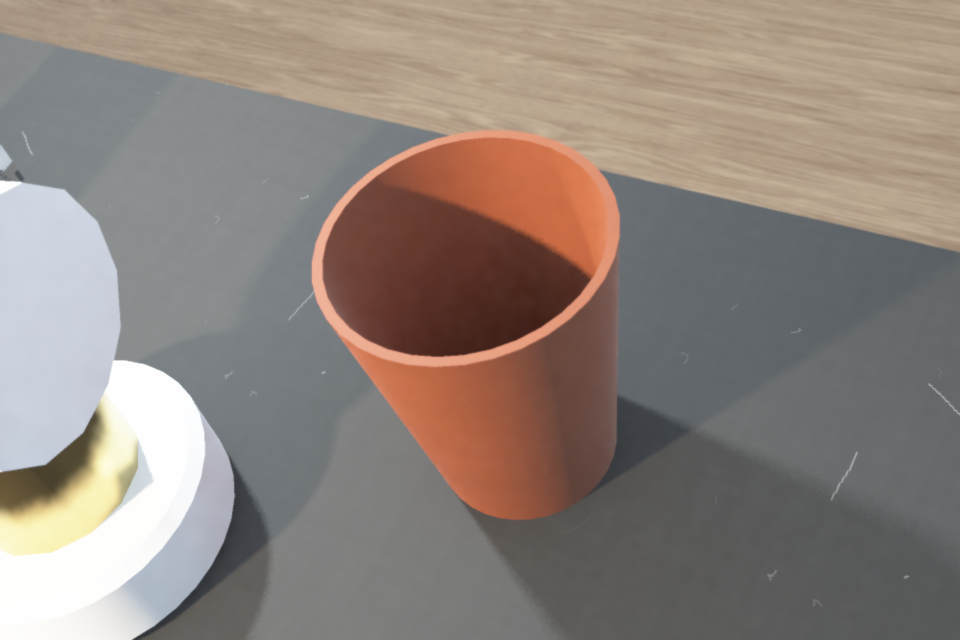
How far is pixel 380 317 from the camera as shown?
1.211ft

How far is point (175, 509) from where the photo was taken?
378mm

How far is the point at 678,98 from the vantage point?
1.839 m

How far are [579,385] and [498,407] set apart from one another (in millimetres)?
25

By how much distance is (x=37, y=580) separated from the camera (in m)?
0.370

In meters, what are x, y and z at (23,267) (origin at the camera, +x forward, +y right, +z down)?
(0.311, -0.118, -0.014)

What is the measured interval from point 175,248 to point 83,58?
16.0cm

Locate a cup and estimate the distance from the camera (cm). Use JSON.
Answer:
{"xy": [480, 284], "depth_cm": 39.4}

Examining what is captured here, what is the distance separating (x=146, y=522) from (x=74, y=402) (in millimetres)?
57

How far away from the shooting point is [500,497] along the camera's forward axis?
375mm

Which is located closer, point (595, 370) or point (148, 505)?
point (595, 370)

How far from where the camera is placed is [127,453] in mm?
383

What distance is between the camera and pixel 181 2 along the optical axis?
2286mm

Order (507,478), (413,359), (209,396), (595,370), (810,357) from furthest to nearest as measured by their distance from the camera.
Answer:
(209,396), (810,357), (507,478), (595,370), (413,359)

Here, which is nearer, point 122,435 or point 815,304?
point 122,435

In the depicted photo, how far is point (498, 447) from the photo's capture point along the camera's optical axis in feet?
1.127

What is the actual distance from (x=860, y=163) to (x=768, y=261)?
1.332m

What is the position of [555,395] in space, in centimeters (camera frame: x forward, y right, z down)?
(32.9, 2.1, 2.1)
